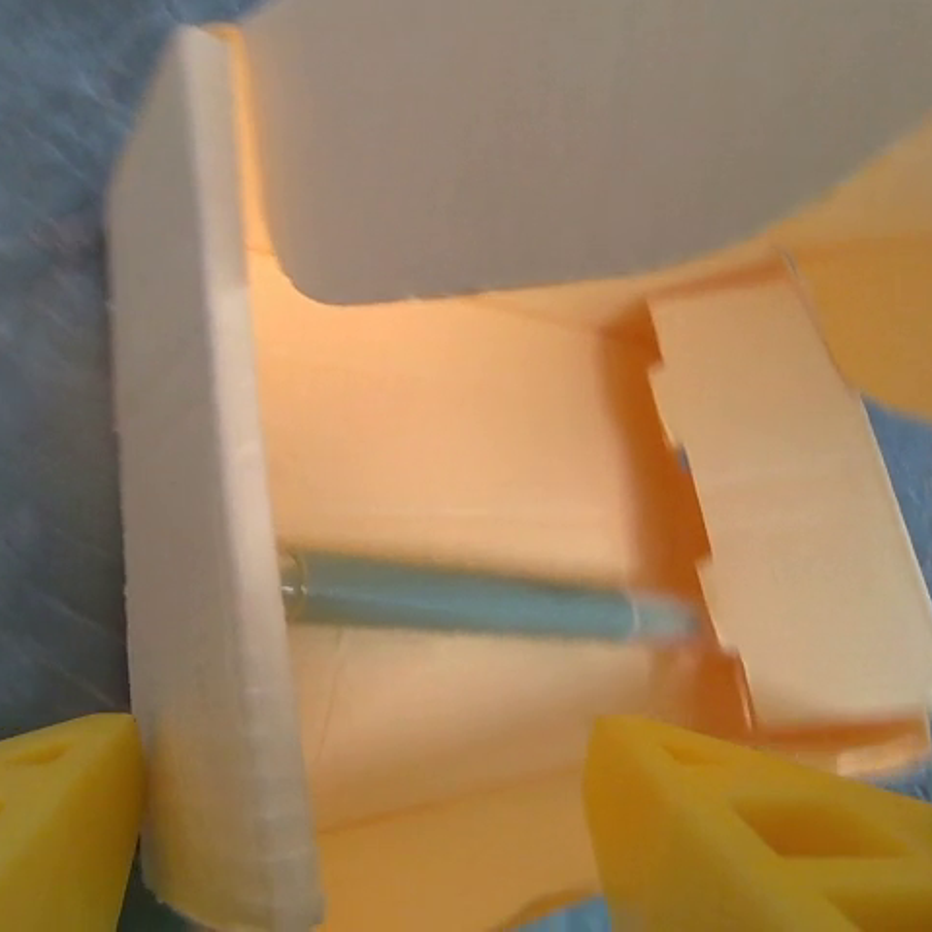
How far does the hand need to go straight ahead to be even with the paper box at pixel x=366, y=193?

0.023 m

Point the gripper at the paper box at pixel x=366, y=193: going by the camera picture, up or down?
[a] down
[b] up

b

